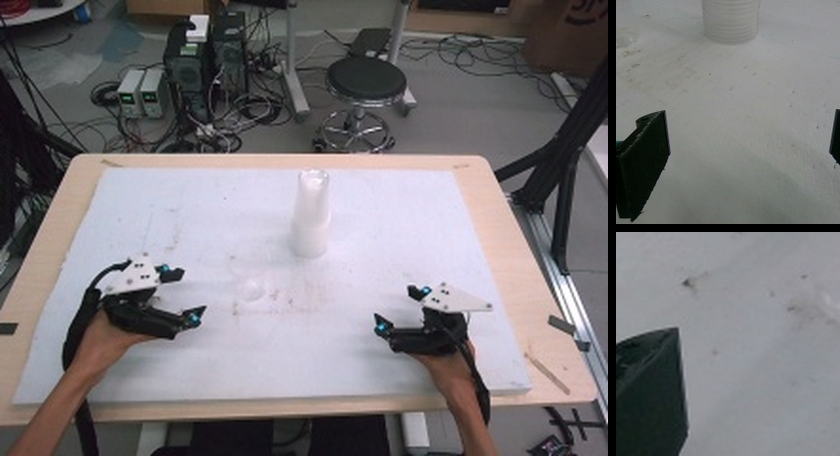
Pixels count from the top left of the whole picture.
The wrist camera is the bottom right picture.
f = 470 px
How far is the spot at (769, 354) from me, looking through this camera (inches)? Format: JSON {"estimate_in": 7.4}
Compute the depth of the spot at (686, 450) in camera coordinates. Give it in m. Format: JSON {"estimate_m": 0.166}
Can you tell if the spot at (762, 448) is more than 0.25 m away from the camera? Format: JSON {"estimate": false}
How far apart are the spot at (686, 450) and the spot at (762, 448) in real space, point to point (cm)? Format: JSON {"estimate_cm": 2.6}
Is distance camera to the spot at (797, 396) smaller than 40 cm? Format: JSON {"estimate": true}
